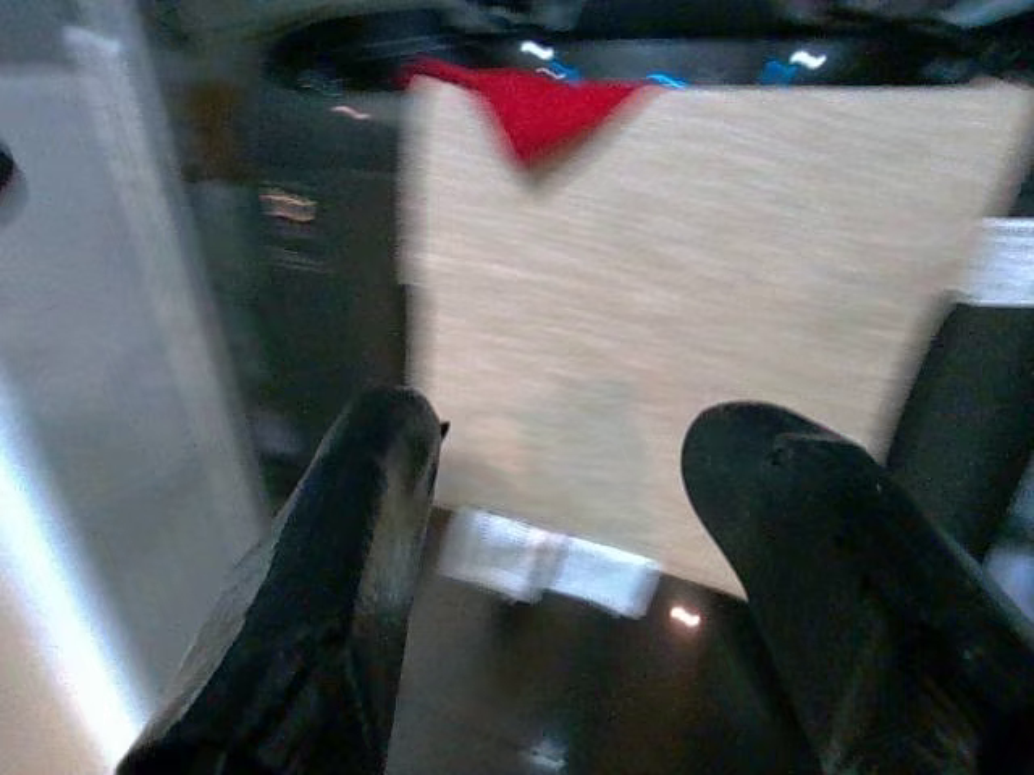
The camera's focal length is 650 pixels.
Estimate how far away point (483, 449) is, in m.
0.382
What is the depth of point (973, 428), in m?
0.273
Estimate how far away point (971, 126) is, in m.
0.232
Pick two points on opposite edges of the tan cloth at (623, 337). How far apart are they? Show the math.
Actual size: about 25.0 cm
Edge pixels: (416, 336), (923, 340)
Size in the image = sqrt((923 - 416)^2 + (340 - 336)^2) = 507 px
